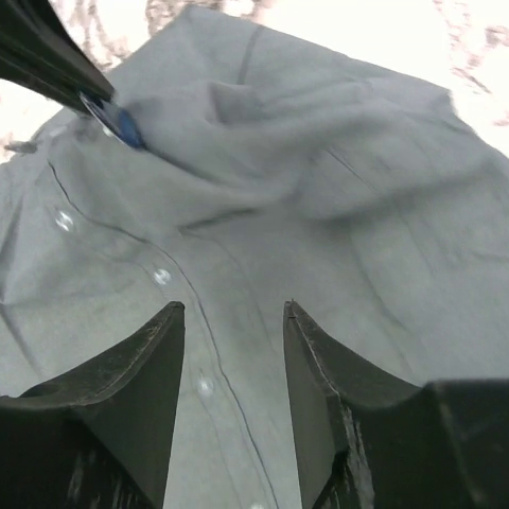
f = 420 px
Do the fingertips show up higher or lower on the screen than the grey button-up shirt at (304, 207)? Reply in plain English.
In the 2D image, the fingertips appear lower than the grey button-up shirt at (304, 207).

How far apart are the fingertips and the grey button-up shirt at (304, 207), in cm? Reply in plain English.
The Euclidean distance from the gripper fingertips to the grey button-up shirt at (304, 207) is 14.4 cm.

